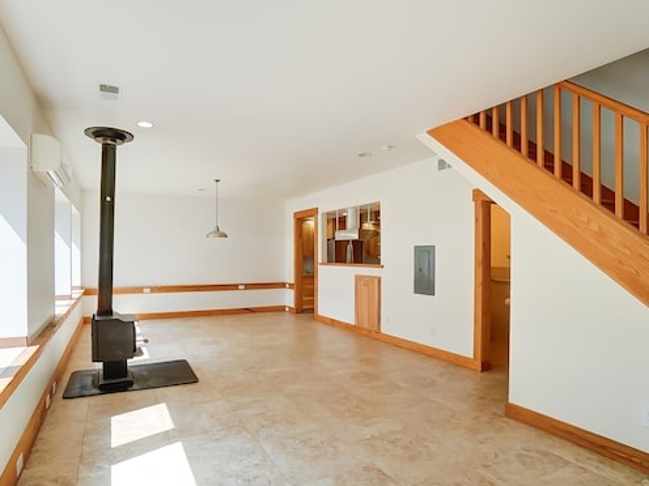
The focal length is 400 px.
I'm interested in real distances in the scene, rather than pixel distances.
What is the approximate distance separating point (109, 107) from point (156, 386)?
8.52 feet

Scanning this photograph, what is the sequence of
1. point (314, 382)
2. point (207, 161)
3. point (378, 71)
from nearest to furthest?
point (378, 71)
point (314, 382)
point (207, 161)

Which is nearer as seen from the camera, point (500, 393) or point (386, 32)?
point (386, 32)

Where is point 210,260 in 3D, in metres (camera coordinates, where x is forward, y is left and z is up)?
(8.41, 2.50, -0.39)

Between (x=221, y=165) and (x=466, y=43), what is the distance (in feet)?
11.9

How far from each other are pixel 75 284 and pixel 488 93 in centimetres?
707

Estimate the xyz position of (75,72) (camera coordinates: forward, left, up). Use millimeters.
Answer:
(2539, 1658, 1133)

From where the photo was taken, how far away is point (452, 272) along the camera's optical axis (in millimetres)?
4998

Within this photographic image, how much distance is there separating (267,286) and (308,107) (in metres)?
6.22

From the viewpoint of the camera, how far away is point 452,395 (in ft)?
12.4

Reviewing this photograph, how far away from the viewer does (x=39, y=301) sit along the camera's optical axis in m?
2.99

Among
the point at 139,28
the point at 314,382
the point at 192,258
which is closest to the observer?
the point at 139,28

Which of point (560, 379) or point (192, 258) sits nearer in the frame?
point (560, 379)

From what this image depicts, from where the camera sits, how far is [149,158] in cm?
486

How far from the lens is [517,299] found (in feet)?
10.8

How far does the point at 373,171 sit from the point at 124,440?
182 inches

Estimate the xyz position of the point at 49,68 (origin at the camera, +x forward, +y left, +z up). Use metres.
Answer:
(2.48, 1.80, 1.14)

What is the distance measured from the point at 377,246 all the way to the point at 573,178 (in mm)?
5621

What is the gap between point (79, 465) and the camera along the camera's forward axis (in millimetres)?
2326

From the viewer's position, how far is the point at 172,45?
225 centimetres

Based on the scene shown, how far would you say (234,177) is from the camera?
6064 mm

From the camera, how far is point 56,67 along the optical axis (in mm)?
2465

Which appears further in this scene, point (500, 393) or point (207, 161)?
point (207, 161)
